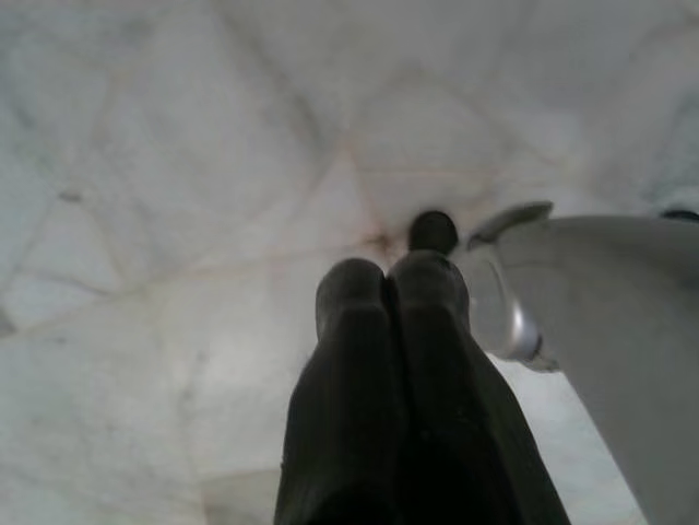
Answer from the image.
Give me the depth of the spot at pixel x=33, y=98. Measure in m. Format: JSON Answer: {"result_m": 0.608}
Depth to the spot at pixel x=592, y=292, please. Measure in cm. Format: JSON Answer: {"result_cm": 18.3}
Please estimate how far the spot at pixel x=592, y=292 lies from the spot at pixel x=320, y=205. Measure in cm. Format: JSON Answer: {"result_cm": 44.7}
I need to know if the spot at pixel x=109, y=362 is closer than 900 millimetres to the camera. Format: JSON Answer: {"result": true}
